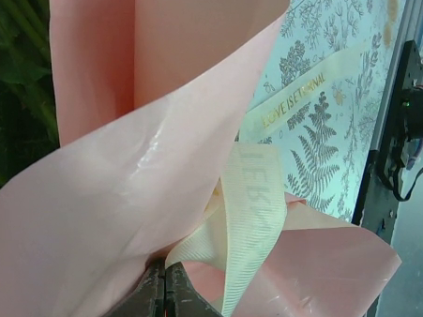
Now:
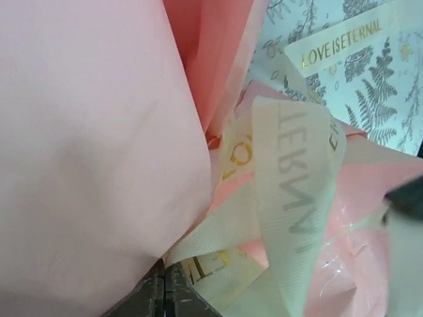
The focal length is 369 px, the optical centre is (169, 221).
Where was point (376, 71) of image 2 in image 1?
[315, 117]
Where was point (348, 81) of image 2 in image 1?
[291, 128]
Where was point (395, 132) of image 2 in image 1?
[338, 167]
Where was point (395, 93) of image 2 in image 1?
[334, 133]
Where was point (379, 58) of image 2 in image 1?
[316, 105]
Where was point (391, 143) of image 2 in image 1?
[336, 177]
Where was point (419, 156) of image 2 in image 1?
[363, 185]
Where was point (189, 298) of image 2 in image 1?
on the gripper
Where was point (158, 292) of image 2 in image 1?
on the gripper
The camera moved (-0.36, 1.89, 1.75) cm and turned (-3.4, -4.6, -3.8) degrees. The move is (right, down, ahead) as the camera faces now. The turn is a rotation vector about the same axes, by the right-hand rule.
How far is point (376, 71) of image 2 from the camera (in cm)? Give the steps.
In image 1: (315, 117)
Lens distortion: small
Corrected for the turn = (315, 117) rotated by (3.4, 4.6, 3.8) degrees = (361, 100)
Parallax in y = 100 - 71 = 29 px
Pixels from centre = 100 - 221 = -121 px
Depth = (focal length * move down - pixels from centre * move ahead) / parallax = (369 * 1.89 - (-121) * 1.75) / 29 = (697.41 - (-211.75)) / 29 = 909.16 / 29 = 31.4 cm
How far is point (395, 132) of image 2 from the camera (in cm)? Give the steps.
In image 1: (338, 167)
Lens distortion: small
Corrected for the turn = (338, 167) rotated by (3.4, 4.6, 3.8) degrees = (381, 155)
Parallax in y = 155 - 132 = 23 px
Pixels from centre = 155 - 221 = -66 px
Depth = (focal length * move down - pixels from centre * move ahead) / parallax = (369 * 1.89 - (-66) * 1.75) / 23 = (697.41 - (-115.5)) / 23 = 812.91 / 23 = 35.3 cm
